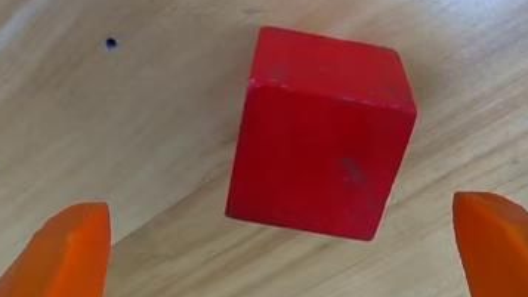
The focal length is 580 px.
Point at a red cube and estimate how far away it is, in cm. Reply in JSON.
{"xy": [323, 130], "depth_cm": 13.7}
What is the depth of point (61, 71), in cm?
17.9
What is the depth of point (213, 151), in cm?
19.0
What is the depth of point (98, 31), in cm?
17.1
